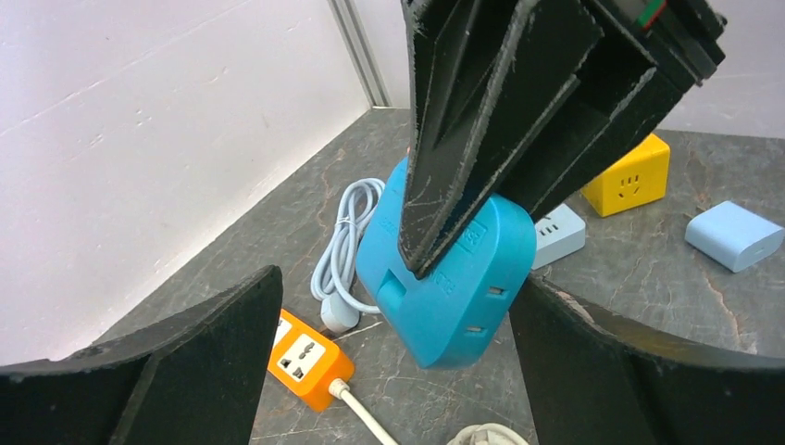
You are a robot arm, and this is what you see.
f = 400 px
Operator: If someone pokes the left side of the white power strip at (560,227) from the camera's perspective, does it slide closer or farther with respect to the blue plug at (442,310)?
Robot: farther
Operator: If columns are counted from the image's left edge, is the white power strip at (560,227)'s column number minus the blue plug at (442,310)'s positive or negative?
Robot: positive
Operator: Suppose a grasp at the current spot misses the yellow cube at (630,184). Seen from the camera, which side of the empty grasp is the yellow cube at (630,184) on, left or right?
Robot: right
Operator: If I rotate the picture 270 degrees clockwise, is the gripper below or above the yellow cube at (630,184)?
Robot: below
